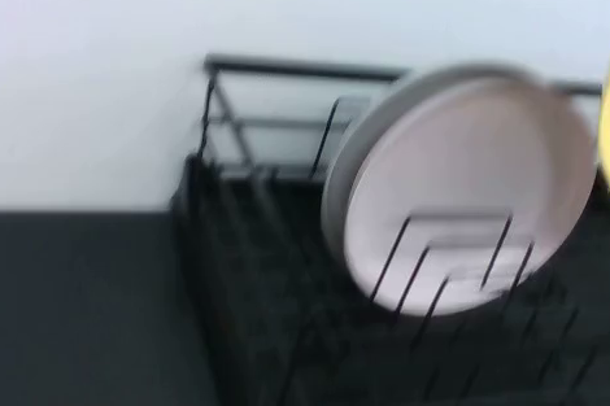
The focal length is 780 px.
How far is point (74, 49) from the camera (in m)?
0.535
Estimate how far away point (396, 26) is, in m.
0.616
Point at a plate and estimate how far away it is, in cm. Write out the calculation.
Pixel: (486, 167)
Opposite edges: (379, 303), (551, 91)
Span in pixels = √((551 - 379)² + (303 - 91)²) = 273 px
Physical span ≈ 18.3 cm
Distance from the camera = focal length × physical span / span in pixels = 780 × 18.3 / 273 = 52.3 cm
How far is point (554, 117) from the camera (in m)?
0.526
